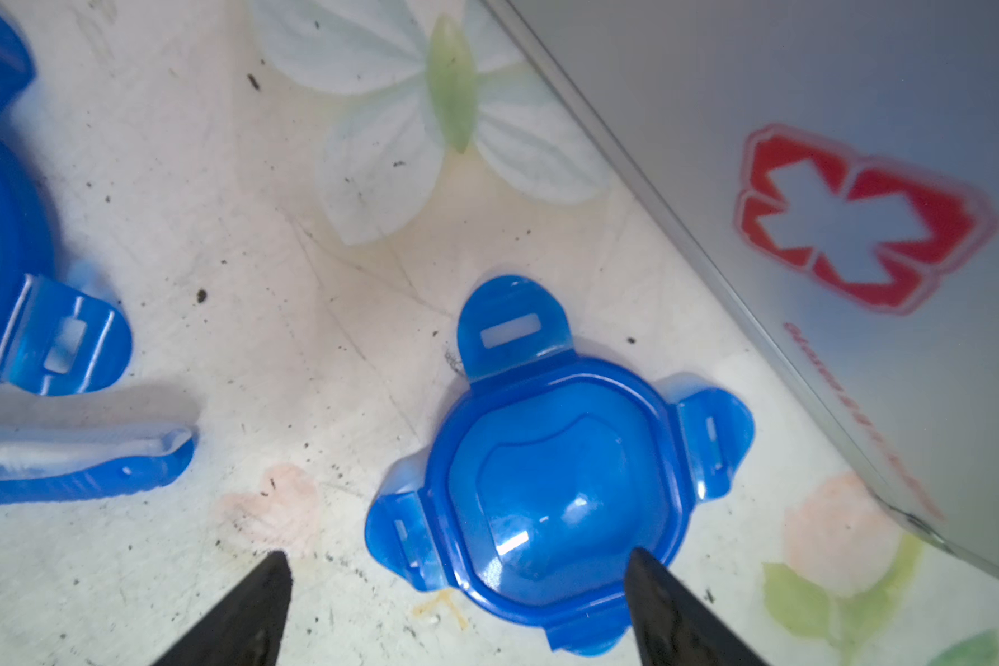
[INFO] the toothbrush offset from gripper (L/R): 10 centimetres left
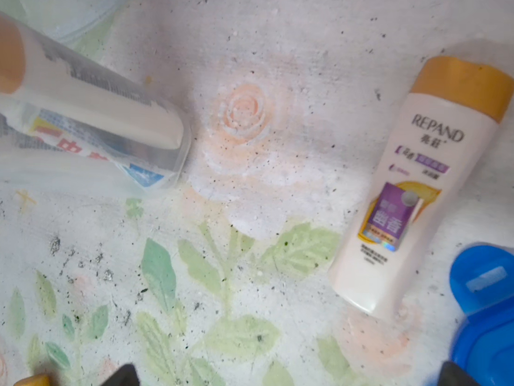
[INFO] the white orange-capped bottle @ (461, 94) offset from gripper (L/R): 8 centimetres right
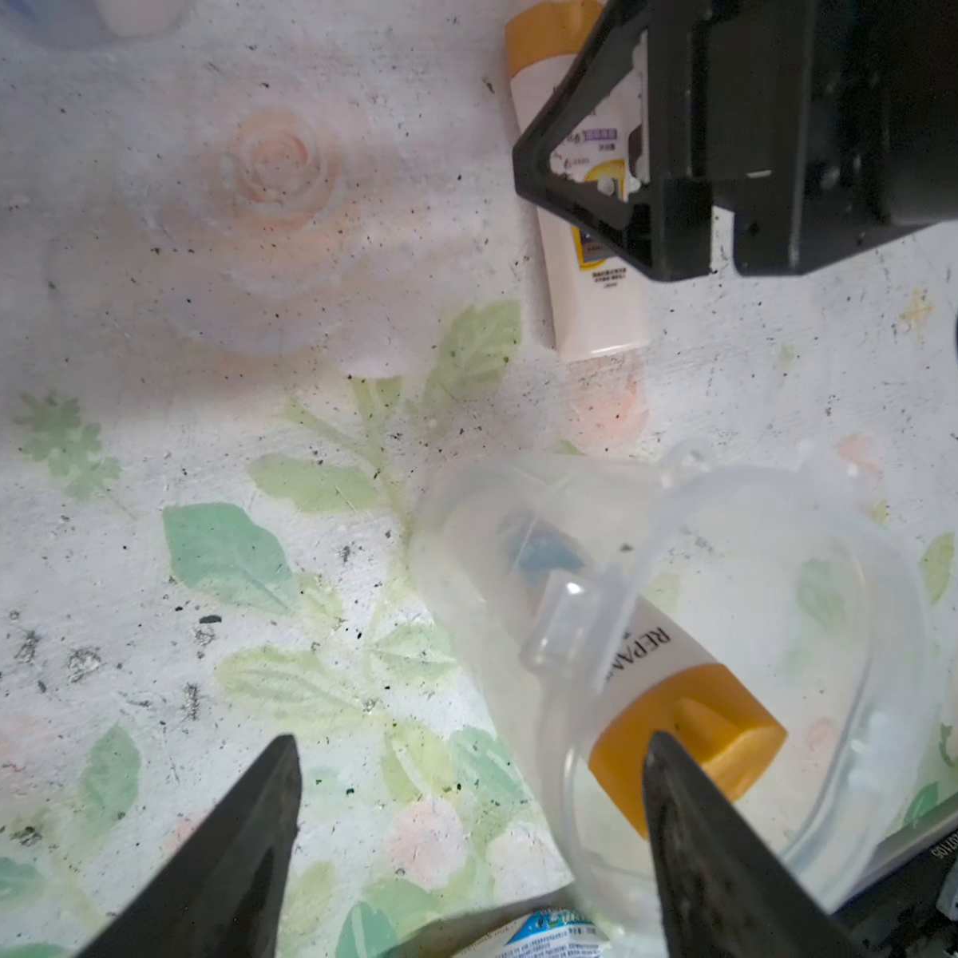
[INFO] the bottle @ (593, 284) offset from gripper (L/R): 4 centimetres right
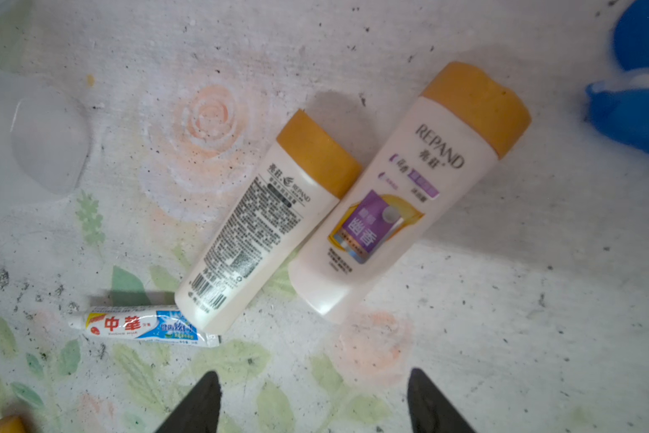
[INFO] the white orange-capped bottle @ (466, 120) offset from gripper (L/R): 6 centimetres right
